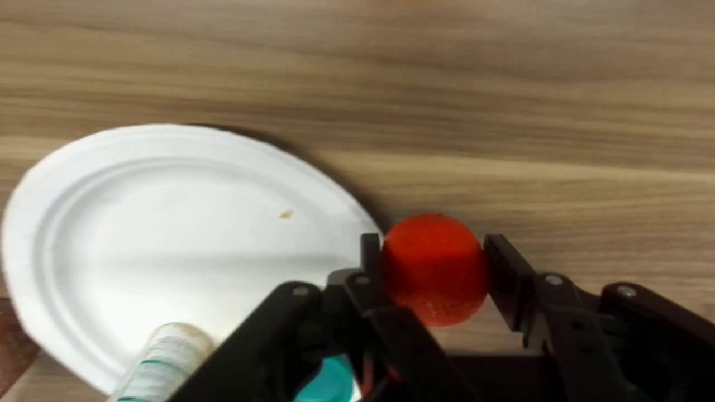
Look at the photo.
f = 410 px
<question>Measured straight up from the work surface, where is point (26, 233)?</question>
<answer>about 0.020 m</answer>
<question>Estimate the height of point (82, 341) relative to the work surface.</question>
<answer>about 0.018 m</answer>
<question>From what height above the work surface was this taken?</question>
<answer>about 0.192 m</answer>
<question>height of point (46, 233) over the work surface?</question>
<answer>about 0.016 m</answer>
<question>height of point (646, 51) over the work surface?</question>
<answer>about 0.000 m</answer>
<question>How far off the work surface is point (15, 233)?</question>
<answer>about 0.021 m</answer>
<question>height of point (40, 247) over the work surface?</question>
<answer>about 0.017 m</answer>
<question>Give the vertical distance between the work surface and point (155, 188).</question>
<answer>about 0.000 m</answer>
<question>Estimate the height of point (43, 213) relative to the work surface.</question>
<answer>about 0.019 m</answer>
